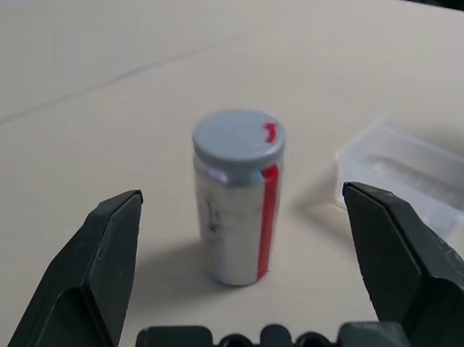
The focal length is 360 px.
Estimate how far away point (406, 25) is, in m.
0.64
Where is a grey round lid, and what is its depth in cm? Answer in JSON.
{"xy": [233, 138], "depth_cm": 17.9}
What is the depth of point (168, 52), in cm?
52.6
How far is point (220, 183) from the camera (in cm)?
18.1
